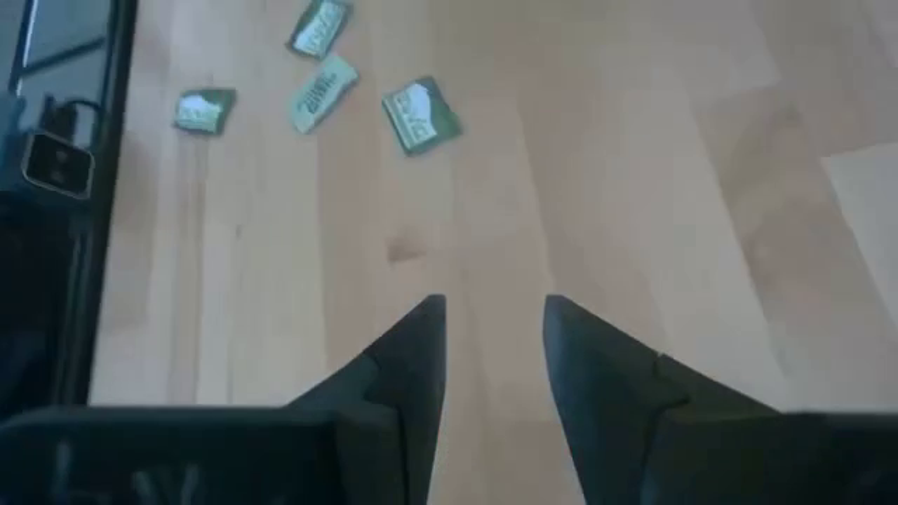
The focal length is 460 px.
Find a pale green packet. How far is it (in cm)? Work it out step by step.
Pixel: (319, 96)
Opposite edges: (294, 124), (346, 64)
Size in the image = √((346 - 294)² + (124 - 64)²) = 79 px
True size ≈ 5.8 cm
Depth = focal length · true size / size in the image = 460 · 5.8 / 79 = 33.8 cm
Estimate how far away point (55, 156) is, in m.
0.337
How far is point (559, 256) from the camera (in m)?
0.250
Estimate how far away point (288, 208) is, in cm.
31.0
